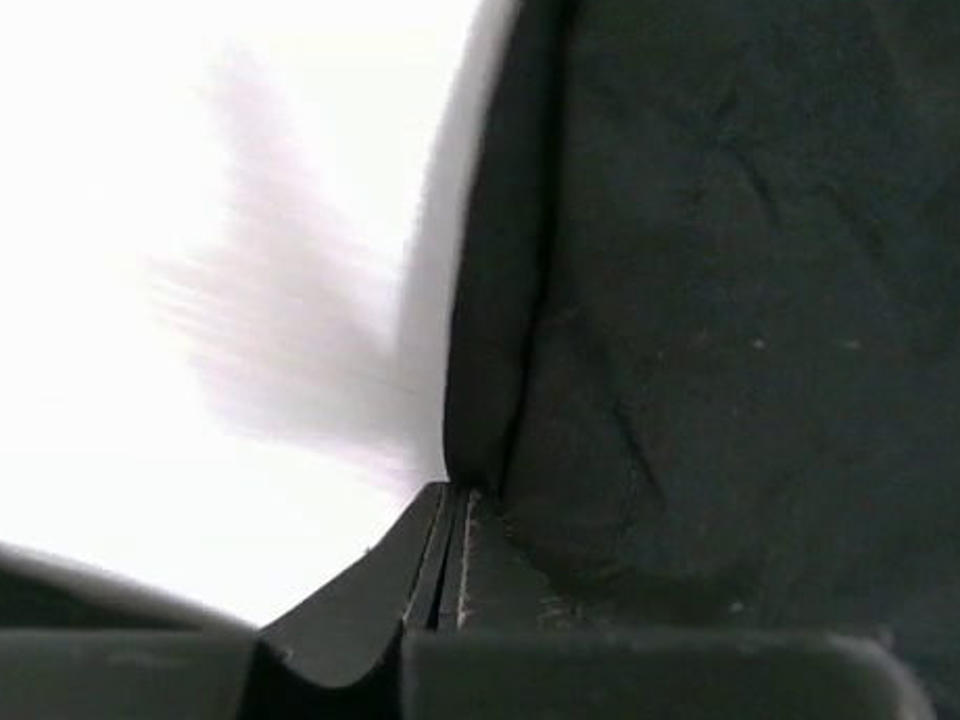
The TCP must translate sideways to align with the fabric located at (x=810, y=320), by 7.1 cm to the right.
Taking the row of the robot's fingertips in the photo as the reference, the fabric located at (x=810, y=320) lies above it.
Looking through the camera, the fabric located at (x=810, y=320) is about 16.8 cm away.
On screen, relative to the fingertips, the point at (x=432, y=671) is lower.
